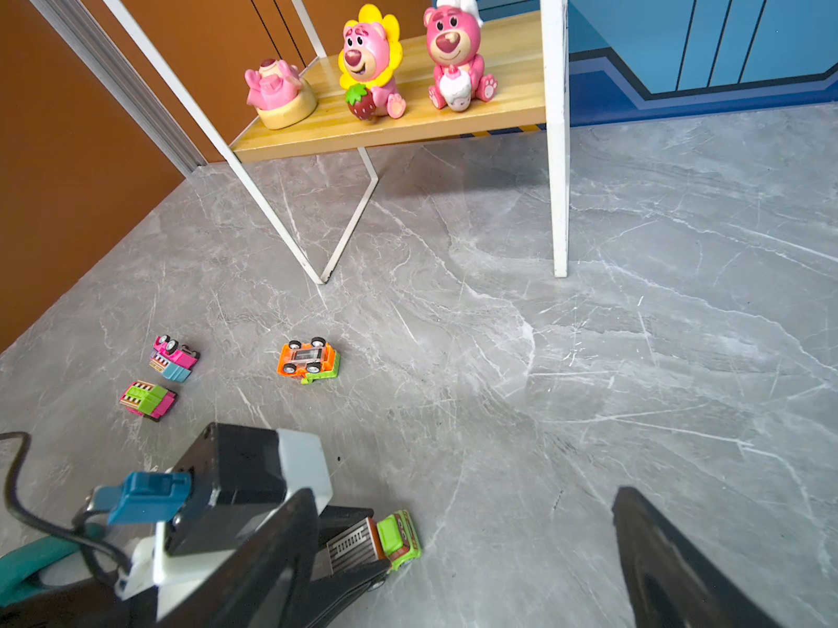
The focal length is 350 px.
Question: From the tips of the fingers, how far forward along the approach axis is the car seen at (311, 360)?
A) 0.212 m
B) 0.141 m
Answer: A

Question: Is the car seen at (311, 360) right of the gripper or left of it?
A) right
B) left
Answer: B

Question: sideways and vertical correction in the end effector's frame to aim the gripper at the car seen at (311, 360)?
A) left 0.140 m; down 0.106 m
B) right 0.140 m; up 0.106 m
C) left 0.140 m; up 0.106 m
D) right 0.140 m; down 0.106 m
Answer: A

